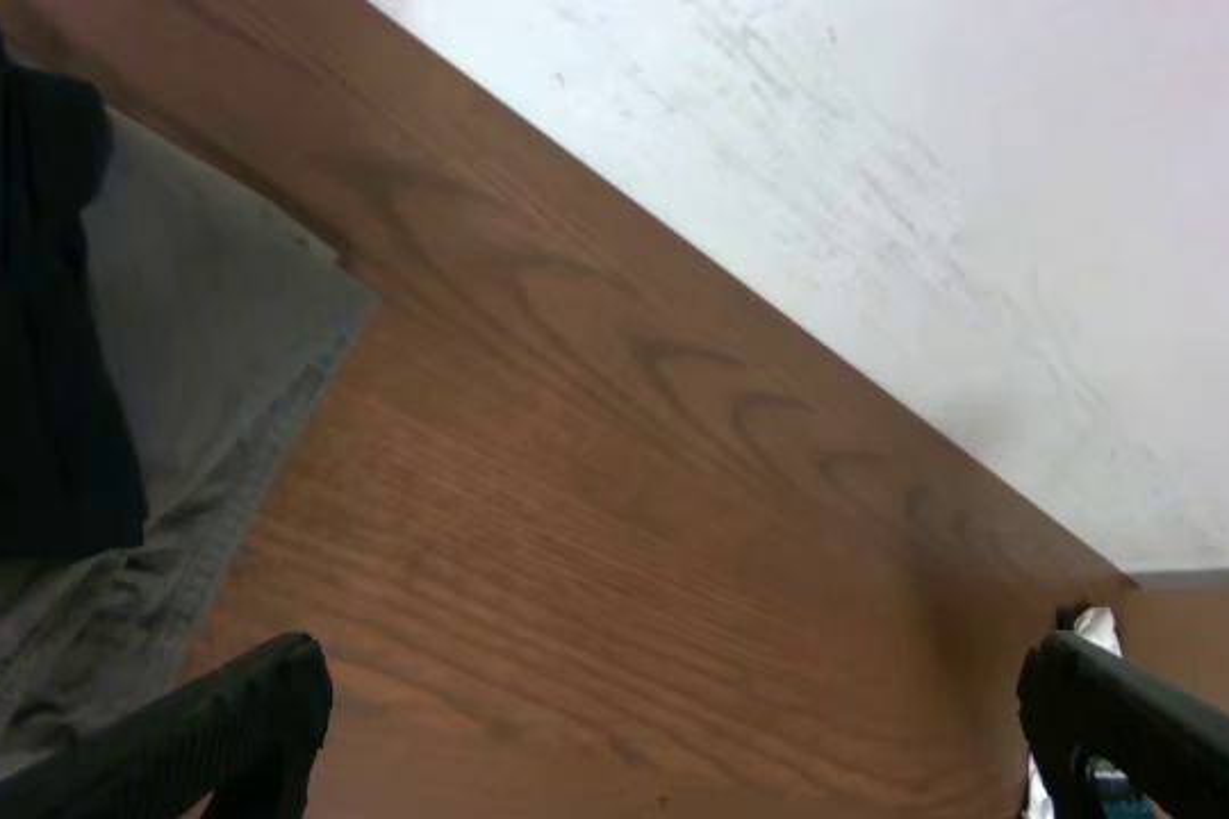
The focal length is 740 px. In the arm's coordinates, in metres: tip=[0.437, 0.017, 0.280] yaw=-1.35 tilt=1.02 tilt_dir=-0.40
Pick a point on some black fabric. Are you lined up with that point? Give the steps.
Black fabric: pixel (44, 478)
Going straight down, the gripper lands at: (197, 648)
Offset right in the image: about -0.057 m
Offset up in the image: about 0.051 m
Image right, in the arm's axes = (cos(yaw), sin(yaw)) = (cos(-1.35), sin(-1.35)) = (0.219, -0.976)
Image up, in the arm's axes = (-sin(yaw), cos(yaw)) = (0.976, 0.219)
Move = offset right * image right + offset up * image up = -0.057 * (0.219, -0.976) + 0.051 * (0.976, 0.219) = (0.037, 0.067) m
Goal = tip + move = (0.437, 0.017) + (0.037, 0.067) = (0.474, 0.084) m
Length of the move = sqrt(0.037^2 + 0.067^2) = 0.077 m
Lined up (within 0.02 m)? 0.077 >= 0.02, so no
